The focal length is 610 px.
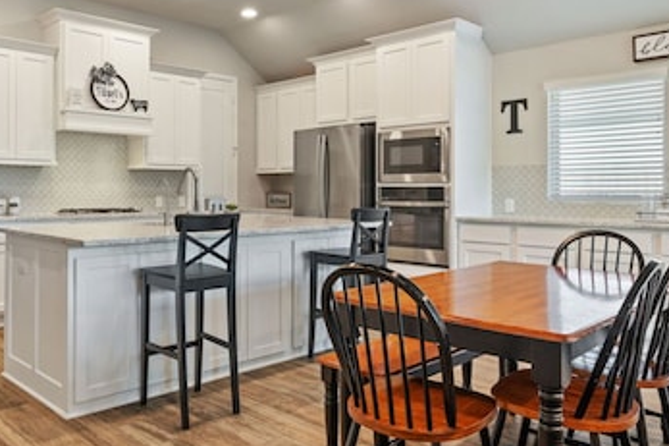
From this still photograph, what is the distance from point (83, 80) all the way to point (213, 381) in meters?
3.25

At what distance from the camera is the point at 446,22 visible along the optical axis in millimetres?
5240

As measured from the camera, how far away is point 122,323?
10.3 feet

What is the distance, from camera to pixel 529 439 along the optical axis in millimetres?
2997

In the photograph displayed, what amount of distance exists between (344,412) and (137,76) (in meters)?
4.54

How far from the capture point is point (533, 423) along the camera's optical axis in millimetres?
3007

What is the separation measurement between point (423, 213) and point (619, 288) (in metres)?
2.91

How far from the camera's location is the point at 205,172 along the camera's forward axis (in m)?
6.84

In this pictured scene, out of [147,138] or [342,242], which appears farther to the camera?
[147,138]

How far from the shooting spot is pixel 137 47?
574 cm

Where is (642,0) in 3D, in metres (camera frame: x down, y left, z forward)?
(-1.67, -2.27, 4.73)

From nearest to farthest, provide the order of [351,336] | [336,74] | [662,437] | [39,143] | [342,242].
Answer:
1. [351,336]
2. [662,437]
3. [342,242]
4. [39,143]
5. [336,74]

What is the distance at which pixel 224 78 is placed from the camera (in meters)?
6.99

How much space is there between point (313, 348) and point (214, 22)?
165 inches

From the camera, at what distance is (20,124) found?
5032mm

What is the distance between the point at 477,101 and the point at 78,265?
3.93m

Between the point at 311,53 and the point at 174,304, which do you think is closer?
the point at 174,304

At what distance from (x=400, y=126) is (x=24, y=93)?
3.39 meters

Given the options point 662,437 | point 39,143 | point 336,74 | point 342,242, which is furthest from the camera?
point 336,74

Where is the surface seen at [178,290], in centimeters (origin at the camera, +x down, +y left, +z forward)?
(33, 78, 295)

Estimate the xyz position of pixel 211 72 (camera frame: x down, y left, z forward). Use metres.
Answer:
(-1.77, 1.46, 6.92)

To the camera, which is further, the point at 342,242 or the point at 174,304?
the point at 342,242

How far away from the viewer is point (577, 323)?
6.65 ft
